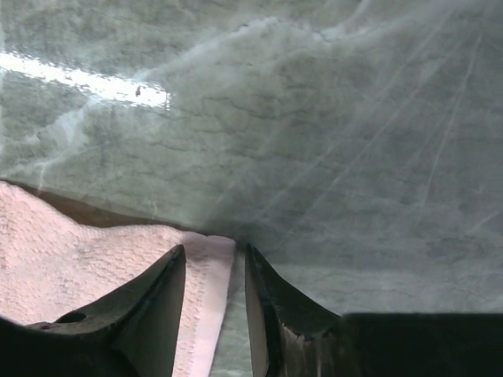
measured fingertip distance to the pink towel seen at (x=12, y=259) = 4 inches
